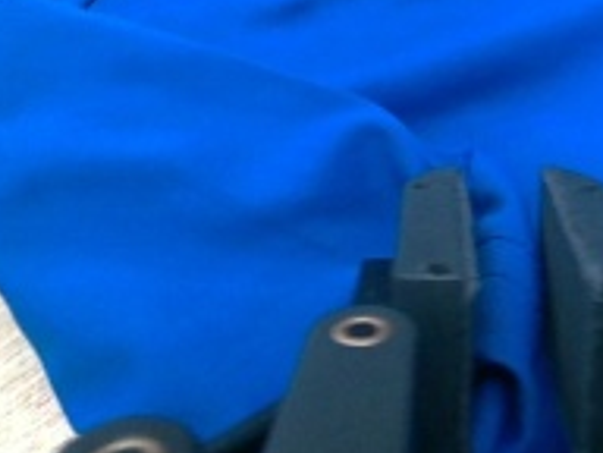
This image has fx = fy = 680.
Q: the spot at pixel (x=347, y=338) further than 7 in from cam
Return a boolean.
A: false
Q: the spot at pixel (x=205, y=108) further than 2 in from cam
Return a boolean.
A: true
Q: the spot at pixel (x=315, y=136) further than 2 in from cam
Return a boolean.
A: true
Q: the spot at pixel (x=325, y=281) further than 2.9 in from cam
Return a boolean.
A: true
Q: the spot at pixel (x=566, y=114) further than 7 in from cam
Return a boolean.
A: false
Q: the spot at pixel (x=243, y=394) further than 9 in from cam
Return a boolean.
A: false
